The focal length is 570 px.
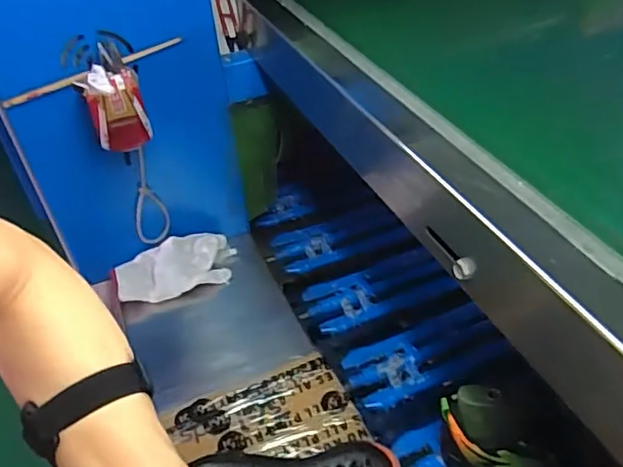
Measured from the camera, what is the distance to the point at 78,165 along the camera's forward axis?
2.549 ft

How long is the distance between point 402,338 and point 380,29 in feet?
1.652

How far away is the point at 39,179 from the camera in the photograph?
2.540 feet

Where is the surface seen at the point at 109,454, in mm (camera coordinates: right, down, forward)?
(-117, 128, 330)

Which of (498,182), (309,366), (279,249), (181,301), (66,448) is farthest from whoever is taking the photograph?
(279,249)

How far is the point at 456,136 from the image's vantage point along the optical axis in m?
0.478

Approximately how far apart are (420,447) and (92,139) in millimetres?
580

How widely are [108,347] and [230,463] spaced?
1.105 feet

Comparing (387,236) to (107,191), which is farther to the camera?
(387,236)

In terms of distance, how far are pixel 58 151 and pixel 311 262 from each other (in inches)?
16.66

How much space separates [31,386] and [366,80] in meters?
0.391

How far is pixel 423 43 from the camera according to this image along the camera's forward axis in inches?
37.94

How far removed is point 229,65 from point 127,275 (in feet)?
1.140

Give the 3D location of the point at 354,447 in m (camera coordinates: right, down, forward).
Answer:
(0.049, 0.240, 0.640)

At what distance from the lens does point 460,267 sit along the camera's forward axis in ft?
1.413

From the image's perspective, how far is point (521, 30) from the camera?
3.043ft

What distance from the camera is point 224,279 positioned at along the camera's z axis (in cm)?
88.0

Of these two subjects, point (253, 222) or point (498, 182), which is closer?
point (498, 182)

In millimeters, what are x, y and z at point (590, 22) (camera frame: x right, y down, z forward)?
(378, -286, 766)

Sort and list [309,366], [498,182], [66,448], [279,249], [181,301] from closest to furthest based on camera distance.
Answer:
[66,448]
[498,182]
[309,366]
[181,301]
[279,249]

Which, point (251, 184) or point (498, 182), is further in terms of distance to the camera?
point (251, 184)

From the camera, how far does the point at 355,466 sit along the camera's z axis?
24.69 inches

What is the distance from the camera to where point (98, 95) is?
2.199ft
